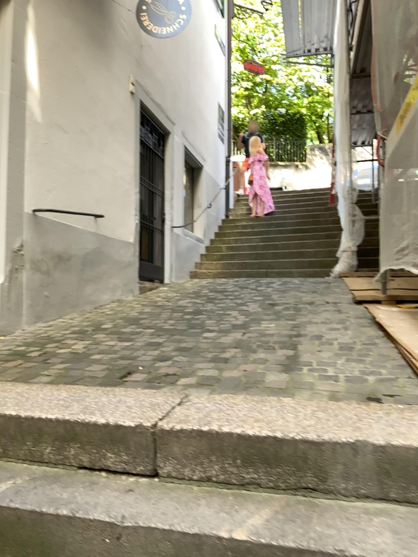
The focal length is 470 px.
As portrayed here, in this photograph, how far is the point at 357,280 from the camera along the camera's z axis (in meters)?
4.99

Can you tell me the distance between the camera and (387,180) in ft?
11.4

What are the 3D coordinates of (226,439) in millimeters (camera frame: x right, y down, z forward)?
(49, 484, 1392)

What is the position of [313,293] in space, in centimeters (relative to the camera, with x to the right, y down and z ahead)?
(101, 16, 456)

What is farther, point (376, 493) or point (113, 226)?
point (113, 226)

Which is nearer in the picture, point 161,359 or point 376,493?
point 376,493

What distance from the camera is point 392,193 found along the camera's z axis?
3.48m

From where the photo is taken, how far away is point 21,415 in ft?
5.38

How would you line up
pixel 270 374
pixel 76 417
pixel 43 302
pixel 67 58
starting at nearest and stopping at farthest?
1. pixel 76 417
2. pixel 270 374
3. pixel 43 302
4. pixel 67 58

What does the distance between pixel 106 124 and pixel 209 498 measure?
4.04 m

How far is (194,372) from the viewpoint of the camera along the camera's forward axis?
6.91 feet

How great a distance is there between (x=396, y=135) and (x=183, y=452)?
286cm

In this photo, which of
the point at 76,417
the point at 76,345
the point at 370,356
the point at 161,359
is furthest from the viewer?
the point at 76,345

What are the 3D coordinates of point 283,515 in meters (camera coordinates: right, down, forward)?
(0.19, 0.62, 1.21)

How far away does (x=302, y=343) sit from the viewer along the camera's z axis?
256cm

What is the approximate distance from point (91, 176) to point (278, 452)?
3548 mm

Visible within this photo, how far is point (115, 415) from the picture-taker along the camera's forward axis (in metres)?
1.57

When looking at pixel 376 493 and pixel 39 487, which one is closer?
pixel 376 493

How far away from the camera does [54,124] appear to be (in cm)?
378

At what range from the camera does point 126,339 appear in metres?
2.89

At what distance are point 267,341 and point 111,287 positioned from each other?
2435 mm

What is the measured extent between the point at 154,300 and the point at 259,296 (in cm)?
103

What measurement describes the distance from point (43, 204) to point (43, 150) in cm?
42
